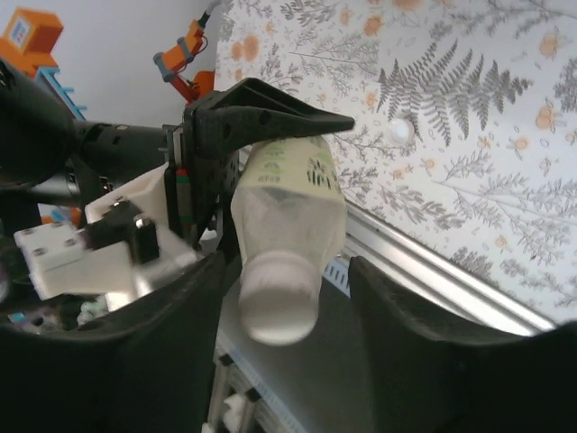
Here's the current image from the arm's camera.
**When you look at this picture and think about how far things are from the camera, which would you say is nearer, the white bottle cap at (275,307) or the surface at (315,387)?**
white bottle cap at (275,307)

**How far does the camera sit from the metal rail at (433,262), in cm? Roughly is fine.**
41

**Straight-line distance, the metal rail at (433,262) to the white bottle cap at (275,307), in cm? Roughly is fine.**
33

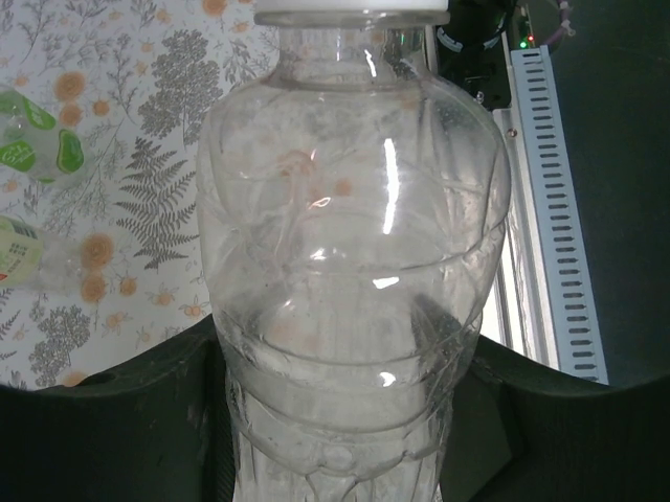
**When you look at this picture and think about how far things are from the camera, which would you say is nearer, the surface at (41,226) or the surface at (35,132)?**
surface at (35,132)

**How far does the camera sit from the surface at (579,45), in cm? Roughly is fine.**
44

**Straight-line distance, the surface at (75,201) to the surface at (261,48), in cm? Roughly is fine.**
28

